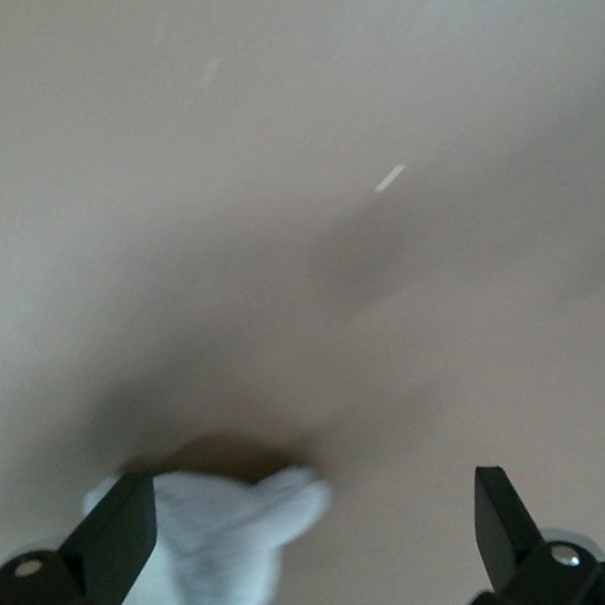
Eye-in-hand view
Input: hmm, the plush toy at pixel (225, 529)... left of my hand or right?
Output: Left
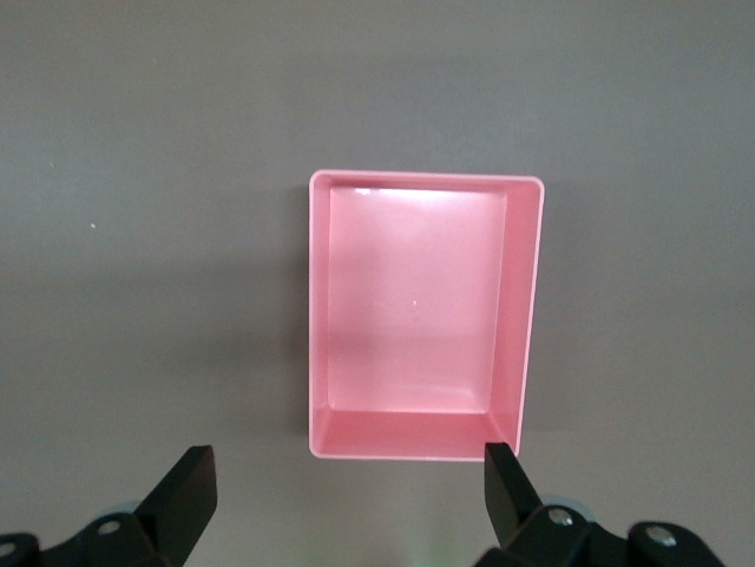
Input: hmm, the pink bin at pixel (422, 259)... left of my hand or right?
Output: Right
